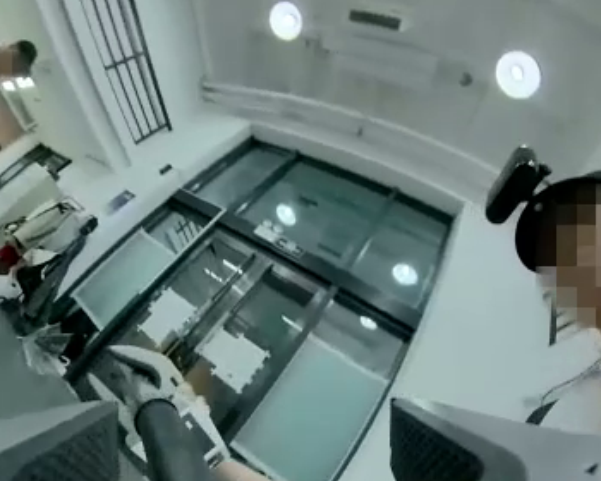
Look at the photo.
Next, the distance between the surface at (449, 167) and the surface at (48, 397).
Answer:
The surface at (449, 167) and the surface at (48, 397) sit about 5.30 m from each other.
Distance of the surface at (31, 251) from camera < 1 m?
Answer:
No
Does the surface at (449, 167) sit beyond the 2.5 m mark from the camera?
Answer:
Yes
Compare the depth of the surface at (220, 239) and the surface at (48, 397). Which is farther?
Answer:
Of the surface at (220, 239) and the surface at (48, 397), the camera is farther from the surface at (220, 239).
